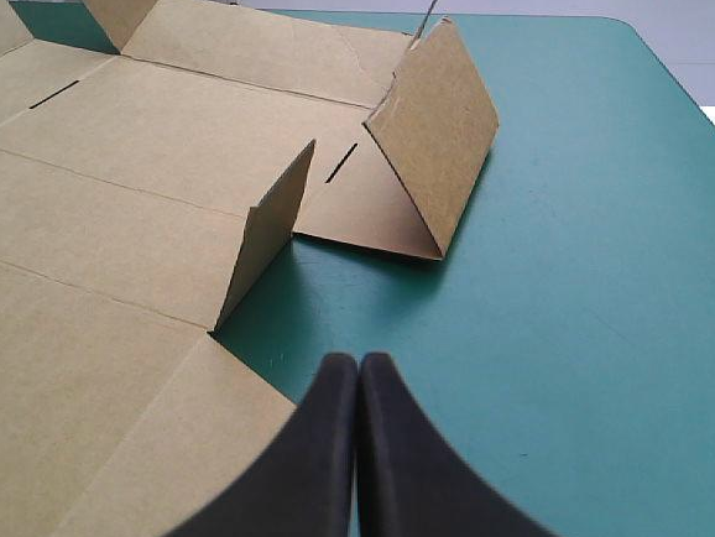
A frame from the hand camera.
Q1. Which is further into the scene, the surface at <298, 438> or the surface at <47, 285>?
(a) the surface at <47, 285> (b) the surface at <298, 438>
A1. (a)

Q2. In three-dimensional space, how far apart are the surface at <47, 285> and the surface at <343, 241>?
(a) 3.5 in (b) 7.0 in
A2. (b)

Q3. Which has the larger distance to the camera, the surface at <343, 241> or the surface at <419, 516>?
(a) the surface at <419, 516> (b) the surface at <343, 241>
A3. (b)

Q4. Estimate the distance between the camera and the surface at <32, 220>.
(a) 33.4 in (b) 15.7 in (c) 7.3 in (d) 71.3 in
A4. (b)

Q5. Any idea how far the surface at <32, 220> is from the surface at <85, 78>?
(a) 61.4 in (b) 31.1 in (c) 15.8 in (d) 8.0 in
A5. (d)

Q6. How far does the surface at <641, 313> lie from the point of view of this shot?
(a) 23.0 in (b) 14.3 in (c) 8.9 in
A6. (b)

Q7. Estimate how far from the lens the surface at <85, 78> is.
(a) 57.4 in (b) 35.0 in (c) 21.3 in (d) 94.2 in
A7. (c)

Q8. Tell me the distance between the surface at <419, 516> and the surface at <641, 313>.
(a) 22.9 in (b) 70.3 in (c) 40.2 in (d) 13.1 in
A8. (d)

